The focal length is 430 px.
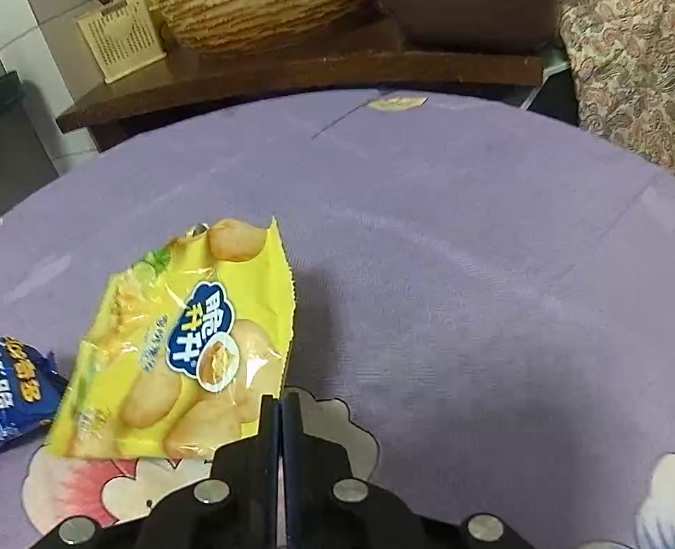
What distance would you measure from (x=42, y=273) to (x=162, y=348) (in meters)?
0.18

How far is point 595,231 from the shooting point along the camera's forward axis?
0.686 ft

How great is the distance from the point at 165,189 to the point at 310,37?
0.39 m

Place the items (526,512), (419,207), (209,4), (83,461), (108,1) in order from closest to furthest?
(526,512) < (83,461) < (419,207) < (209,4) < (108,1)

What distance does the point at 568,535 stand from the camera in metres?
0.11

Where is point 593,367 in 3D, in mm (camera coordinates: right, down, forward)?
(109, 37, 157)

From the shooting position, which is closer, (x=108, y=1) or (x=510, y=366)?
(x=510, y=366)

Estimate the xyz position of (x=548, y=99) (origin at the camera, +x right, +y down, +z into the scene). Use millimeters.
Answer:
(273, -221, 470)

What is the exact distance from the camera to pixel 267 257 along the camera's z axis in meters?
0.17

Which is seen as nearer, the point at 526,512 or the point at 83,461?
the point at 526,512

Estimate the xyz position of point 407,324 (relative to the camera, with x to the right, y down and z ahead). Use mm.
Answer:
(31, 22, 189)

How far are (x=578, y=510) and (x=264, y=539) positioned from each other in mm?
118

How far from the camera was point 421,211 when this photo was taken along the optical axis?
24.2cm

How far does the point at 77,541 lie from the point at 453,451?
5.04 inches

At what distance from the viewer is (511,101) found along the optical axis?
0.50 meters

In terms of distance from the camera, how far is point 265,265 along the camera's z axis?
169mm

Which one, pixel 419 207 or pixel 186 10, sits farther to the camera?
pixel 186 10

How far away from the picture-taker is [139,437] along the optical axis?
152 millimetres

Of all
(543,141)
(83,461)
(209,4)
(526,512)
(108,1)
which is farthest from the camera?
(108,1)

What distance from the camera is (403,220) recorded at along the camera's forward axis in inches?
9.38

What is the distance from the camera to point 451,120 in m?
0.31

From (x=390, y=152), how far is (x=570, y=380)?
0.19m

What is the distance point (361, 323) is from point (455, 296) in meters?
0.04
